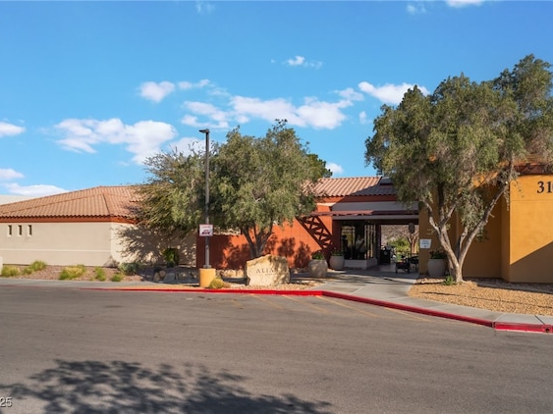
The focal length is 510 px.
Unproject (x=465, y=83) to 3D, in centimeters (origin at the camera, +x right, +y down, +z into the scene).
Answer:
(621, -406, 1702)

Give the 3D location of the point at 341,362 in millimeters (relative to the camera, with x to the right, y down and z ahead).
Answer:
(1025, 2465, 8160)

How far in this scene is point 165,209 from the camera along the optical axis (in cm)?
3063

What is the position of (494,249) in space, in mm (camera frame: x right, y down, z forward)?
(9239, 1812, 21912)

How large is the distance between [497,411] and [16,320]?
10.8 metres

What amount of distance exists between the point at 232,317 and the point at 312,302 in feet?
13.1

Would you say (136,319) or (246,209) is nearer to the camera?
(136,319)

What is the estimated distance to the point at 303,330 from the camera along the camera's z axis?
11171mm

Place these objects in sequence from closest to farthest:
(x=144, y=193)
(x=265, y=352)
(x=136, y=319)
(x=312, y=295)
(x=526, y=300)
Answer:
1. (x=265, y=352)
2. (x=136, y=319)
3. (x=526, y=300)
4. (x=312, y=295)
5. (x=144, y=193)

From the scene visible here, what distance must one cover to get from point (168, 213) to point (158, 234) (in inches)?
144

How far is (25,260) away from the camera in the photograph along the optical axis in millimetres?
32115

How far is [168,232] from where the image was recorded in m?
33.3

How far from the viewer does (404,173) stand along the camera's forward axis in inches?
688

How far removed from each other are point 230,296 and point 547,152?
11.5m

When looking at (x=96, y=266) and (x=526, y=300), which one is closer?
(x=526, y=300)

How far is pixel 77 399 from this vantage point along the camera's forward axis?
20.1 feet

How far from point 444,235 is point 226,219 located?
8.67 meters

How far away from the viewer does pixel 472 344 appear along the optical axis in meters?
9.84

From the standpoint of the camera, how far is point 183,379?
23.1ft

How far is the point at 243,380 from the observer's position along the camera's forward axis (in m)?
7.01

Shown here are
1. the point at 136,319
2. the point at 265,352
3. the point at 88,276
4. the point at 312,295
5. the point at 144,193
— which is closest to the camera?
the point at 265,352

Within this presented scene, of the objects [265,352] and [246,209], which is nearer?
[265,352]

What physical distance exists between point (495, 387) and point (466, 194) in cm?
1241
